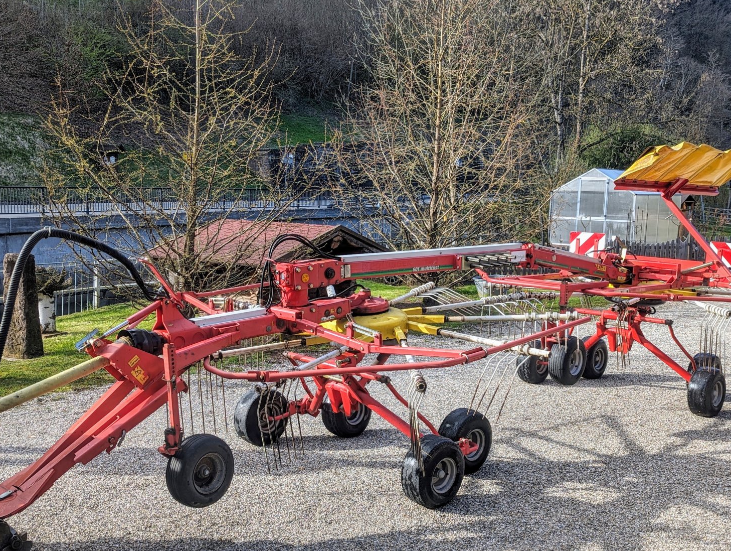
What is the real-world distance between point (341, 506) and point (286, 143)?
639cm

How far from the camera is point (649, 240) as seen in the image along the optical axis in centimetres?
2048

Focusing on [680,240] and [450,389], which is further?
[680,240]

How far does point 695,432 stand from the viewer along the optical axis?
6.87 metres

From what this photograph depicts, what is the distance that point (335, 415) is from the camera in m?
6.50

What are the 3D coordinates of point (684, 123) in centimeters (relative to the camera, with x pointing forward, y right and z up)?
(3156, 1421, 675)

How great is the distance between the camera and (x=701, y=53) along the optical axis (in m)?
50.9

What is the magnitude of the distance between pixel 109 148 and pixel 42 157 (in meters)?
22.7

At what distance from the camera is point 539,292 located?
771 centimetres

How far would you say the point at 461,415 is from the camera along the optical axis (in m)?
5.62

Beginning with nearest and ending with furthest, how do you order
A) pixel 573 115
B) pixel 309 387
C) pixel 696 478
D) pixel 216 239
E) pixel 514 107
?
pixel 696 478 < pixel 309 387 < pixel 216 239 < pixel 514 107 < pixel 573 115

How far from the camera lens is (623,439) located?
6.65 metres

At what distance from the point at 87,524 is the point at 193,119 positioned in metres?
5.77

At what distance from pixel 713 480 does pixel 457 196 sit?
836 cm

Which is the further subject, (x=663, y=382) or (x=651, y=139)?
(x=651, y=139)

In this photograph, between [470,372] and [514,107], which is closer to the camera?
[470,372]

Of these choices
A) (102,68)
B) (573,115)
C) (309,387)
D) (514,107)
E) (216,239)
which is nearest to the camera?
(309,387)

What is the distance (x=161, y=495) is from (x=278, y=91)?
44.7 meters

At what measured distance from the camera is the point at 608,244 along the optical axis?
45.1 ft

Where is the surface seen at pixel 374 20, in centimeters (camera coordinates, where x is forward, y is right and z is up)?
(1530, 19, 547)

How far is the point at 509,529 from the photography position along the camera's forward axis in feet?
15.8

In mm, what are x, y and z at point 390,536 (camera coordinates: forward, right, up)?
(4677, 165, -1724)

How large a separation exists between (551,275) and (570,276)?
8.9 inches
